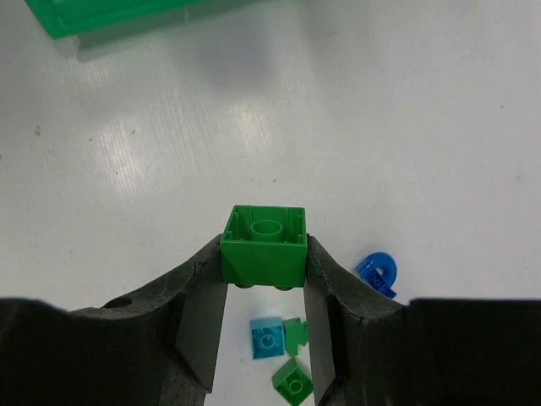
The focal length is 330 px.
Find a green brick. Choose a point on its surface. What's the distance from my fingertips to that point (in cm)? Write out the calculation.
Where the fingertips would meet: at (265, 242), depth ≈ 14.9 cm
Green brick: at (264, 245), depth ≈ 12.1 cm
Ahead = object depth - fingertip depth = 12.1 - 14.9 = -2.8 cm
Right of the fingertips ≈ 0.1 cm
Down from the fingertips ≈ -0.2 cm
Distance = sqrt(ahead^2 + right^2 + down^2) = sqrt((-2.8)^2 + 0.1^2 + (-0.2)^2) = 2.8 cm
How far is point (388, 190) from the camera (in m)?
0.35
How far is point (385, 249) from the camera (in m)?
0.35
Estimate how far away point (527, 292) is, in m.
0.38
